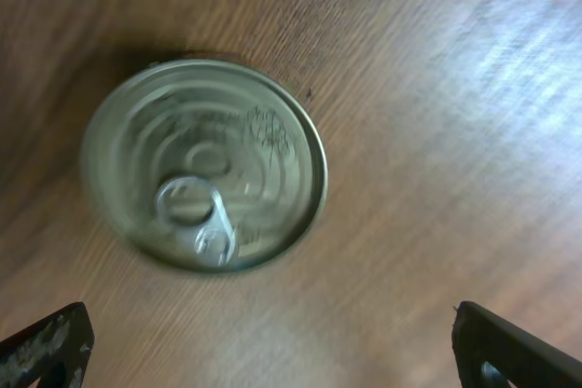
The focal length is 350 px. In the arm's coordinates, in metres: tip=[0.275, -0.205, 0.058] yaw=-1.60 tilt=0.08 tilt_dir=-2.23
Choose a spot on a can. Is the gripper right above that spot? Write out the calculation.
Can: at (205, 156)
Spot straight below the gripper: (269, 246)
Gap right in the image ≈ -0.020 m
Gap up in the image ≈ 0.033 m
Image right, in the arm's axes = (cos(yaw), sin(yaw)) = (cos(-1.60), sin(-1.60)) = (-0.029, -1.000)
Image up, in the arm's axes = (-sin(yaw), cos(yaw)) = (1.000, -0.029)
Move = gap right · image right + gap up · image up = -0.020 · (-0.029, -1.000) + 0.033 · (1.000, -0.029) = (0.034, 0.019) m
Target = tip + move = (0.275, -0.205) + (0.034, 0.019) = (0.309, -0.186) m
Distance to move = √(0.034² + 0.019²) = 0.039 m
Lined up (within 0.02 m)? 0.039 ≥ 0.02, so no
